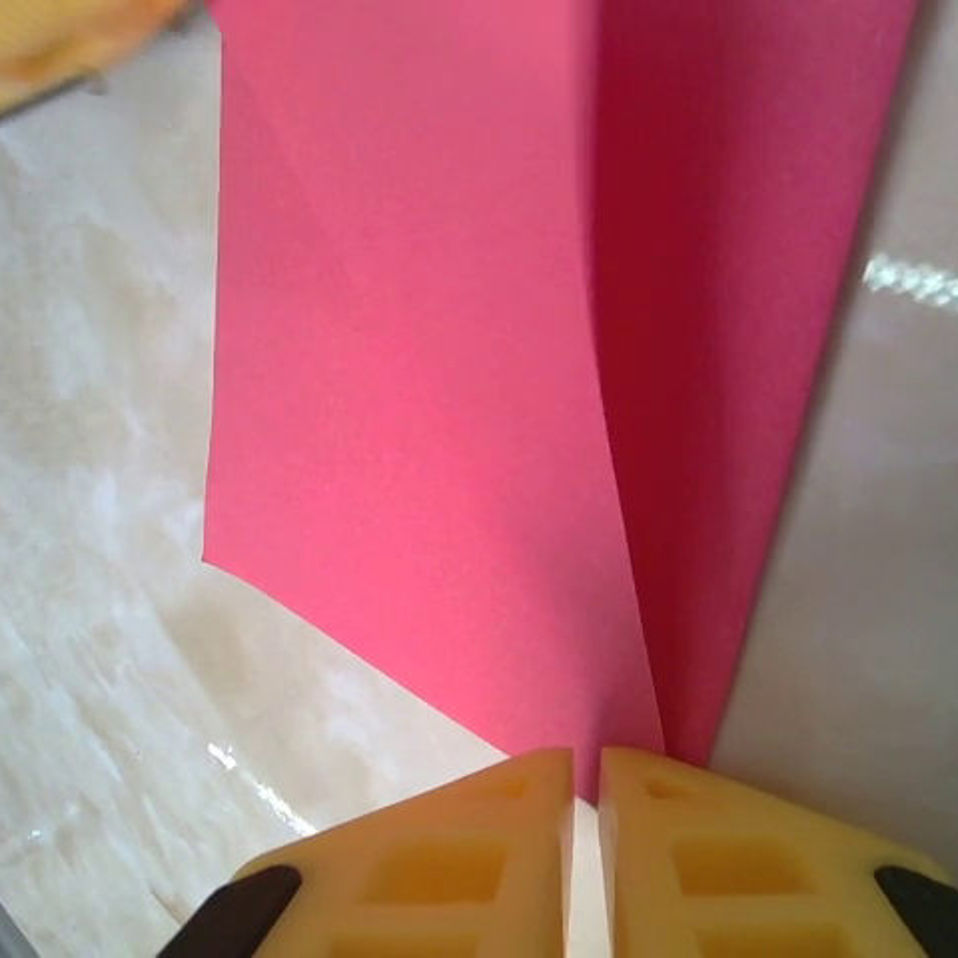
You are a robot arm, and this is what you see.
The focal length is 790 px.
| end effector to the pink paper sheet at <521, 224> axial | 1.8 centimetres |
